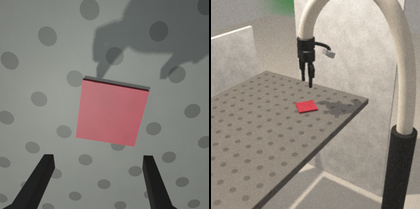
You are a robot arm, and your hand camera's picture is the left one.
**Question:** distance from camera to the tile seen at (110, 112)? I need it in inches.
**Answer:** 8.8

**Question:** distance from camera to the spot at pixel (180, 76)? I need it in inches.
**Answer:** 8.3

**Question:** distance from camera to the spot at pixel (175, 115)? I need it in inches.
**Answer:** 9.1

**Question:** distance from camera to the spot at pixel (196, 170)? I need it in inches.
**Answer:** 10.4

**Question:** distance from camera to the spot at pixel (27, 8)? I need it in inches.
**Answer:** 7.5

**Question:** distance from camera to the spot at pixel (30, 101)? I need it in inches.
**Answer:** 9.2

